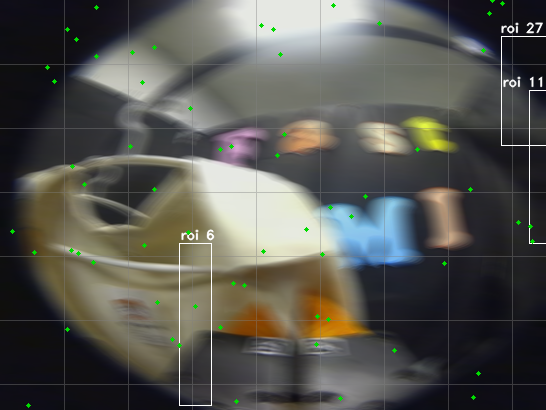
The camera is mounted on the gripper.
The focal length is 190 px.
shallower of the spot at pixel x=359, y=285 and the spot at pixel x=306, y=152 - The spot at pixel x=359, y=285
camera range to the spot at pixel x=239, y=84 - 1714 mm
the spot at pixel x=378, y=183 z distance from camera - 666 mm
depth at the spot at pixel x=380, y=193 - 650 mm
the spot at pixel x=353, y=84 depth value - 1509 mm
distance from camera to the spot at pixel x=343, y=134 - 814 mm
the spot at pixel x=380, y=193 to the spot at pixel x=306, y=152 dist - 415 mm
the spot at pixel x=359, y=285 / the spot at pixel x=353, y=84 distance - 2242 mm
